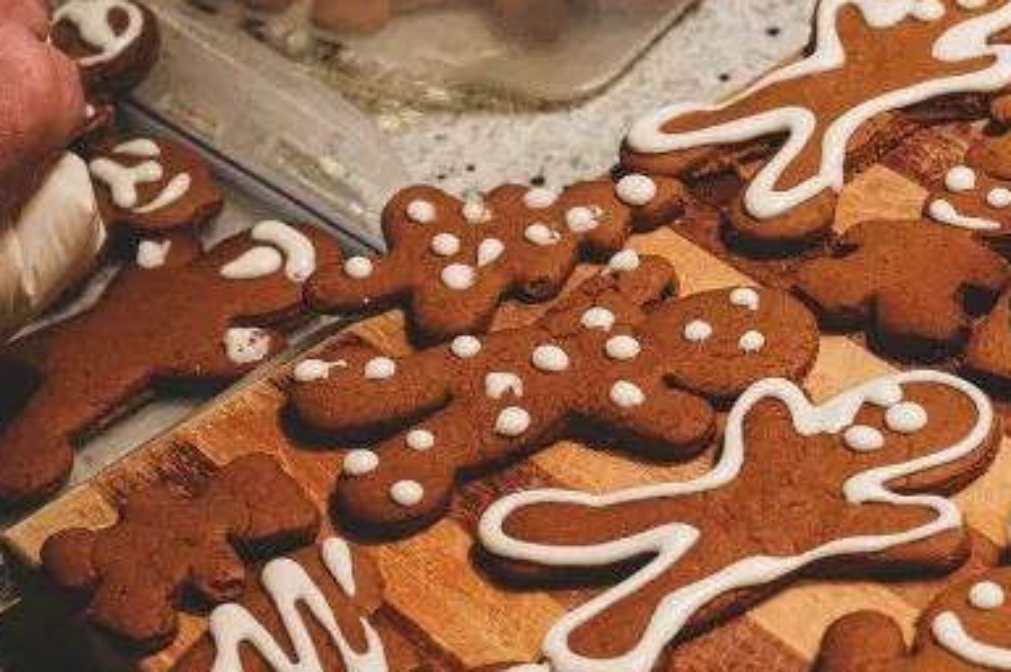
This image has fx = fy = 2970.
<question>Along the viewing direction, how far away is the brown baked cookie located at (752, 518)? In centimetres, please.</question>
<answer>about 59.9 cm</answer>
